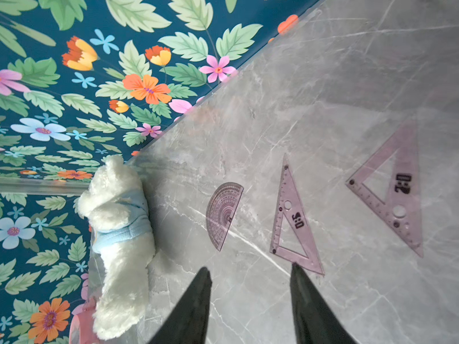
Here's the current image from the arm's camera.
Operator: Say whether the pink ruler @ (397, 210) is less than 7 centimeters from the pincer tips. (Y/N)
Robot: N.
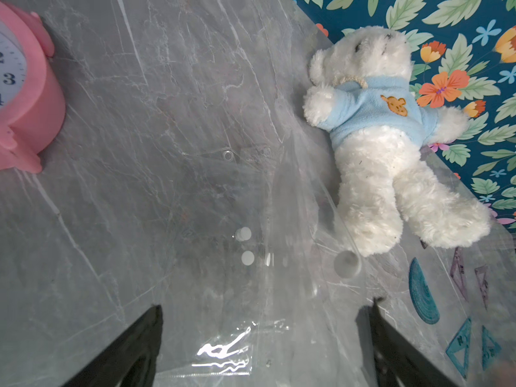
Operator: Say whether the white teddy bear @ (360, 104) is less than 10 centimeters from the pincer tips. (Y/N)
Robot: N.
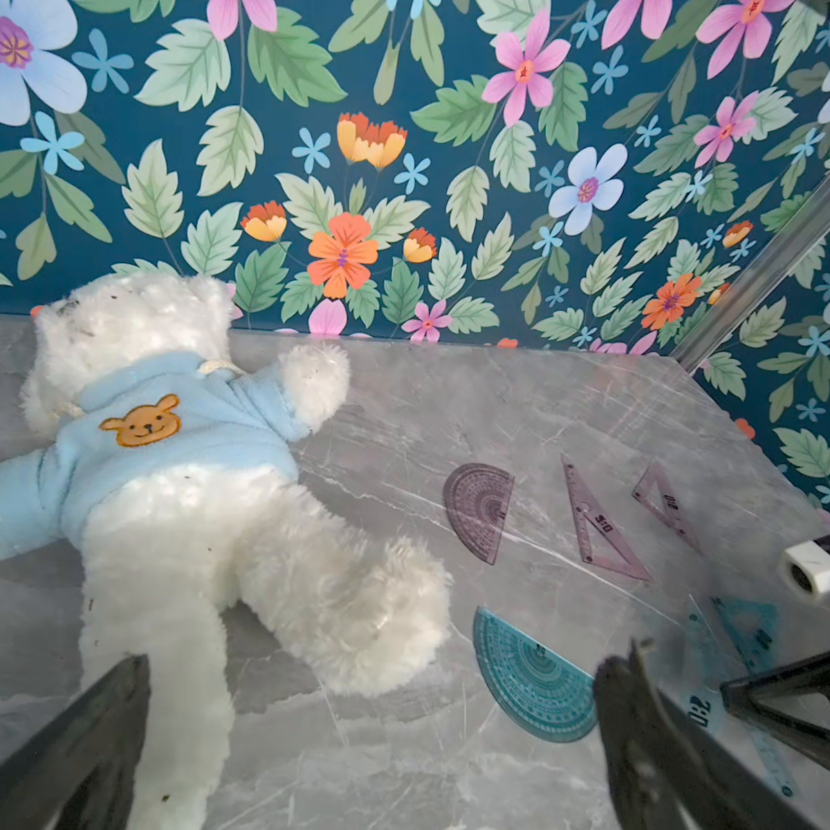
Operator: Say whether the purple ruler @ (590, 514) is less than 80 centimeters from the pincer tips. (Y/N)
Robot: Y.
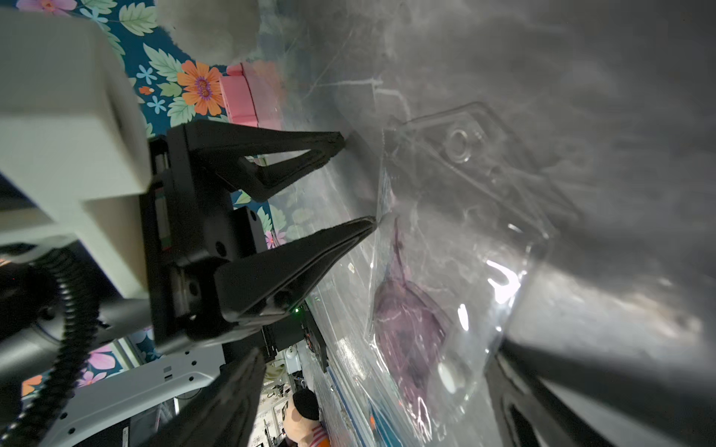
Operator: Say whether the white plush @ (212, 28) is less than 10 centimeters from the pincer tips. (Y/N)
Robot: N.
